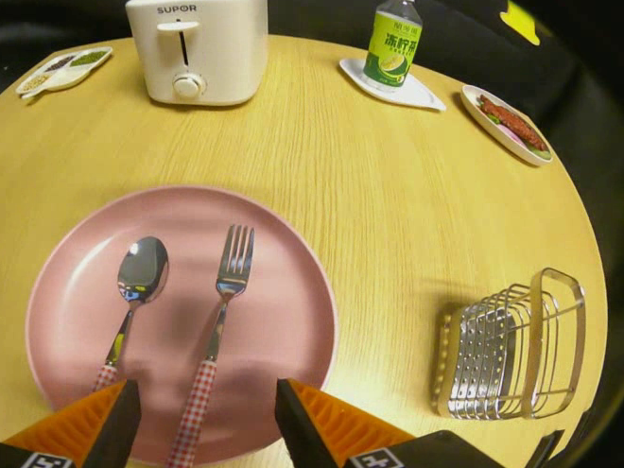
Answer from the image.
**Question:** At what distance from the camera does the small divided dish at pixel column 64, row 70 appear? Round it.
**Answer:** 0.32 metres

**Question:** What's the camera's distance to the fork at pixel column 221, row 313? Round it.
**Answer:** 0.18 metres

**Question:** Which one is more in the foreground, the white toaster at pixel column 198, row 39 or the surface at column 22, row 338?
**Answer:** The surface at column 22, row 338

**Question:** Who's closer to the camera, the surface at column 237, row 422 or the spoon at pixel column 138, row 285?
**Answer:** The surface at column 237, row 422

